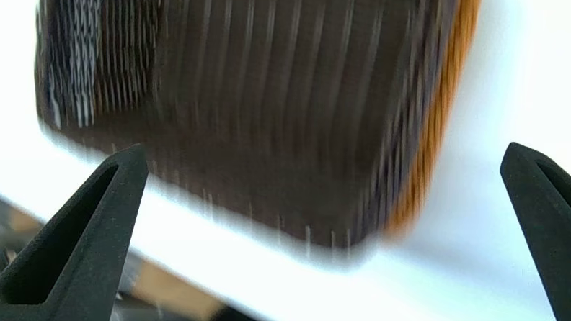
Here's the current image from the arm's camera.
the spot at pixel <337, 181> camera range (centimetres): 37.6
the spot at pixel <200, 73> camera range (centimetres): 46.1
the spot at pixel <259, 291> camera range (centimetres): 47.6
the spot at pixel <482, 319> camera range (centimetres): 36.7
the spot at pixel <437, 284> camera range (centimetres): 38.4
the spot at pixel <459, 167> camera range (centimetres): 37.3
